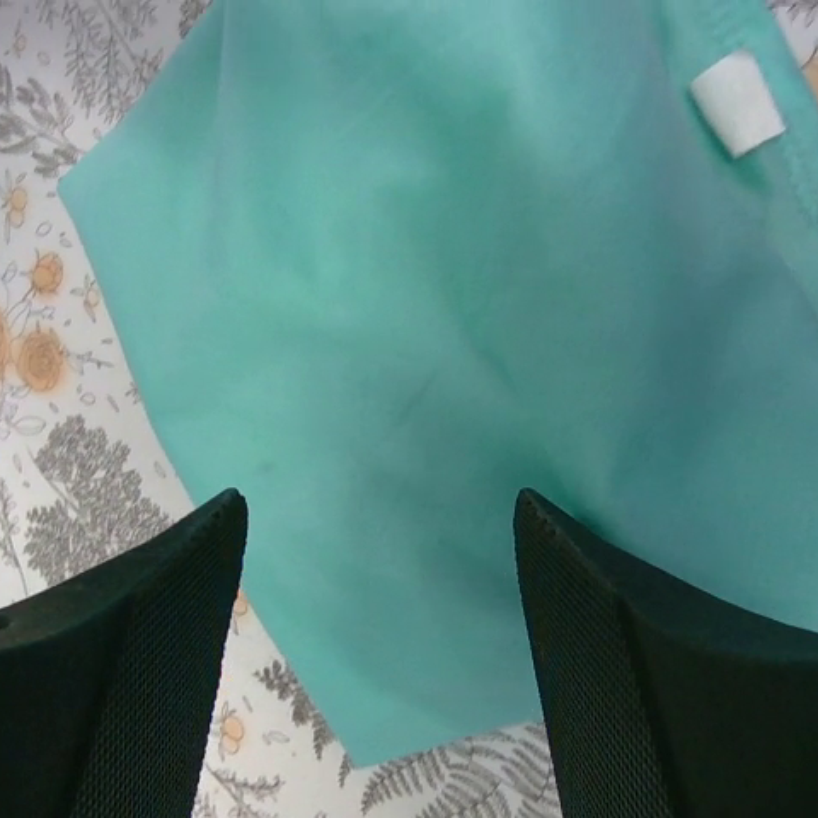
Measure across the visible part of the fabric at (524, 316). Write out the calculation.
Physical span ≈ 21.1 cm
Endpoints: (170, 453), (806, 208)
Span in pixels = √((806 - 170)² + (453 - 208)²) = 682 px
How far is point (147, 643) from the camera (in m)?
0.09
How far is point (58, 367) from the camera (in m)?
0.30
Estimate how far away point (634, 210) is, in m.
0.14
